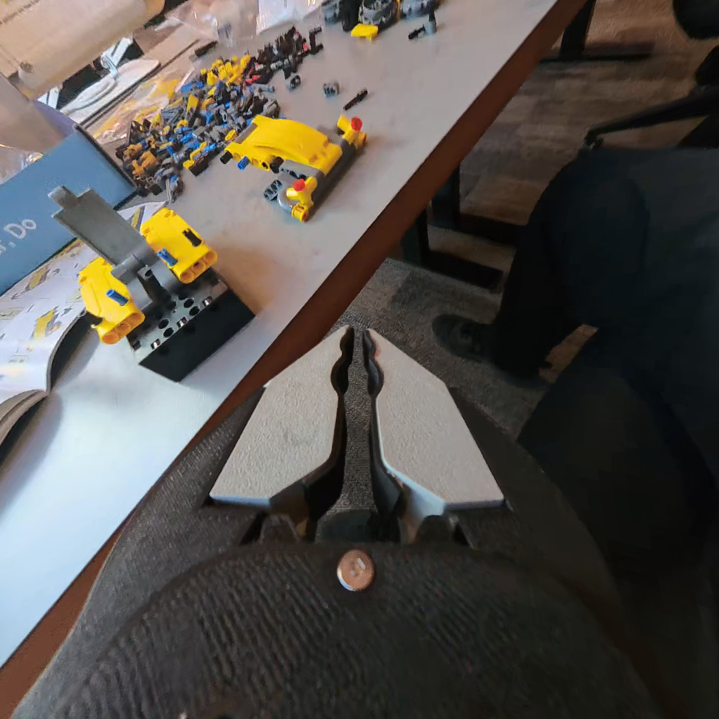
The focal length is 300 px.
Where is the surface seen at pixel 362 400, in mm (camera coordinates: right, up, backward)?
(9, -118, -876)

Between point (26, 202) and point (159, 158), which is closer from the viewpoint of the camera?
point (26, 202)

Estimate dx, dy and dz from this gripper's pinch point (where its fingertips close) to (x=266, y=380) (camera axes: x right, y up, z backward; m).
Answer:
(-0.051, -0.027, -0.015)

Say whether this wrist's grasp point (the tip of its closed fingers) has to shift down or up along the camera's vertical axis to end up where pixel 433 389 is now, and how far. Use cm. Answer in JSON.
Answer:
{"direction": "down", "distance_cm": 2.4}

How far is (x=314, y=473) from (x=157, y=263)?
16.2 centimetres

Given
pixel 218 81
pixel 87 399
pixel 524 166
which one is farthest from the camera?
pixel 524 166

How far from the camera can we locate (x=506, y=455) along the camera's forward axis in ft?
0.243

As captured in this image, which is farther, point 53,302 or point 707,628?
point 53,302

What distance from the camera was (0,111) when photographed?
0.355 metres

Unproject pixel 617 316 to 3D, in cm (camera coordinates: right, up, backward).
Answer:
(21.8, 3.6, -25.5)

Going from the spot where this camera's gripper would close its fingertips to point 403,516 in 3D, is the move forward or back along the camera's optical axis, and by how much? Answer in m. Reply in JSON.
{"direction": "back", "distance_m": 0.079}

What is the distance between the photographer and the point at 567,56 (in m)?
1.281

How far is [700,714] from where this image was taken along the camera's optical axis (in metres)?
0.141

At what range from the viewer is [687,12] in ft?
1.980

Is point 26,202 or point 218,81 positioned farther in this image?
point 218,81

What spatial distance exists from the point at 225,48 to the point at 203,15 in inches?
1.69

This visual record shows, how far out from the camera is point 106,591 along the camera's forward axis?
51mm

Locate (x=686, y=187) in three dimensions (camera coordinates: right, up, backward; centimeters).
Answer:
(24.2, 12.8, -22.4)

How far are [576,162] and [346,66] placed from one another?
0.241 metres

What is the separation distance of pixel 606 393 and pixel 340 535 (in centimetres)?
65.3

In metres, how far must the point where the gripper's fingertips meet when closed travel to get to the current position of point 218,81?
0.405

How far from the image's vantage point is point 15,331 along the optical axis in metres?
0.216

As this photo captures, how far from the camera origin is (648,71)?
1.139 meters

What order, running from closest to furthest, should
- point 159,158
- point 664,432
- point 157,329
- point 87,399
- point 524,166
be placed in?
point 157,329 → point 87,399 → point 664,432 → point 159,158 → point 524,166

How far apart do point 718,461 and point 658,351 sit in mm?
78

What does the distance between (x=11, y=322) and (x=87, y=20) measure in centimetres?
49.0

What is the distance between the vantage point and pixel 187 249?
165 mm
